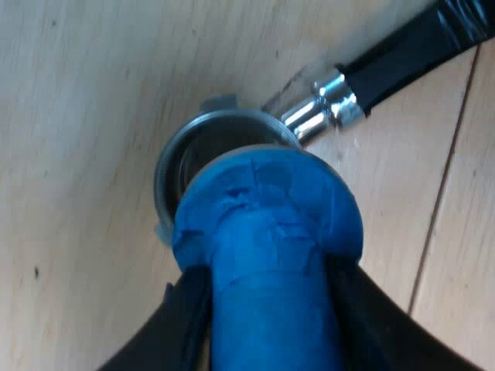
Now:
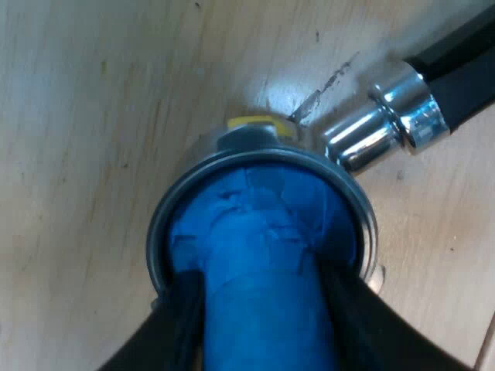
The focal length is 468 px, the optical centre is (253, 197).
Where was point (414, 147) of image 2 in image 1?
[341, 127]
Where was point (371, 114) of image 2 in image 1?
[312, 103]
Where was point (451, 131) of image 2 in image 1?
[366, 115]
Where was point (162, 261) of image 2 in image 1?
[165, 198]
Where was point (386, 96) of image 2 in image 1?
[321, 90]
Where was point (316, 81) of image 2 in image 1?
[277, 85]
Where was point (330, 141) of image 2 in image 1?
[285, 124]
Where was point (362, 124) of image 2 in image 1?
[306, 111]
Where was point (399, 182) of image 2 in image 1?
[339, 160]
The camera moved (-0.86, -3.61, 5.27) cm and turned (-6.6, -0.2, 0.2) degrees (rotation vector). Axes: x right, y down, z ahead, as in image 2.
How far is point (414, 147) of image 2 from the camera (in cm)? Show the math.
Match in image 1: (341, 127)
Lens distortion: small
Without the rotation = (341, 127) rotated by (6.6, 0.2, -0.2) degrees = (345, 70)
Shift in y = 70 - 147 = -77 px
Pixels from centre = 70 - 197 = -127 px
Depth = (focal length · move down - pixels from centre · move ahead) / shift = (468 · (-3.61) - (-127) · 5.27) / (-77) = (-1689.48 - (-669.29)) / (-77) = -1020.19 / (-77) = 13.2 cm
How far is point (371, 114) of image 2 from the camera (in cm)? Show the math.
Match in image 1: (312, 103)
Lens distortion: small
Without the rotation = (312, 103) rotated by (6.6, 0.2, -0.2) degrees = (315, 45)
Shift in y = 45 - 114 = -69 px
Pixels from centre = 45 - 197 = -152 px
Depth = (focal length · move down - pixels from centre · move ahead) / shift = (468 · (-3.61) - (-152) · 5.27) / (-69) = (-1689.48 - (-801.04)) / (-69) = -888.44 / (-69) = 12.9 cm
